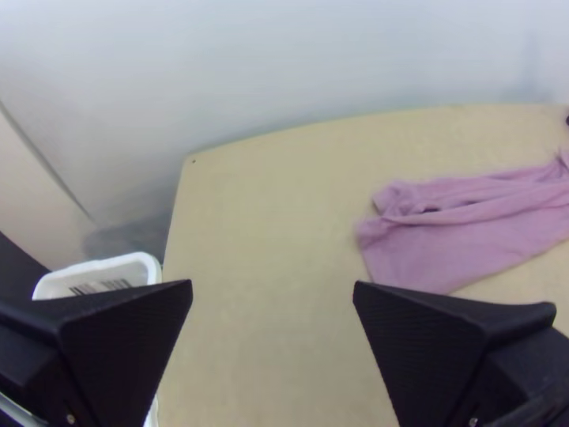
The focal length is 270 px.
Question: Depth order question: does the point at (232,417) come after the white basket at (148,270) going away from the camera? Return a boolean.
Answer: False

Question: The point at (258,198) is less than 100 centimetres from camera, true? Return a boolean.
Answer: True

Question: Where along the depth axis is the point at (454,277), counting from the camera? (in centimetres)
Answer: 28.5 centimetres

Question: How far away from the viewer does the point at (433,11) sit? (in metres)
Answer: 0.355 metres

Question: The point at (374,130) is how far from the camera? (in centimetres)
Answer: 47.8 centimetres

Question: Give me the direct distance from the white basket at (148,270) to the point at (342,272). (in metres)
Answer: 0.283 metres

